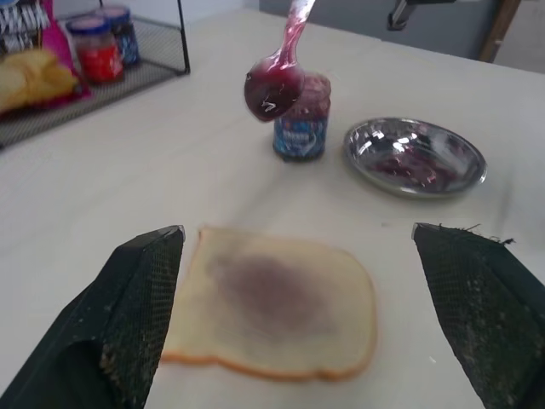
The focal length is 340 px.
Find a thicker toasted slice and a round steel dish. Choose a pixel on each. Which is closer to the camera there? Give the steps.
Thicker toasted slice: at (269, 307), depth ≈ 21.7 cm
Round steel dish: at (413, 158), depth ≈ 35.6 cm
Comparison: 21.7 < 35.6
Closer: thicker toasted slice
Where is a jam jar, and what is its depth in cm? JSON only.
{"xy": [300, 129], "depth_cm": 33.0}
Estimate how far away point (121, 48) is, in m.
0.504
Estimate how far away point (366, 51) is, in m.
0.629
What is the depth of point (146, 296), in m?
0.072
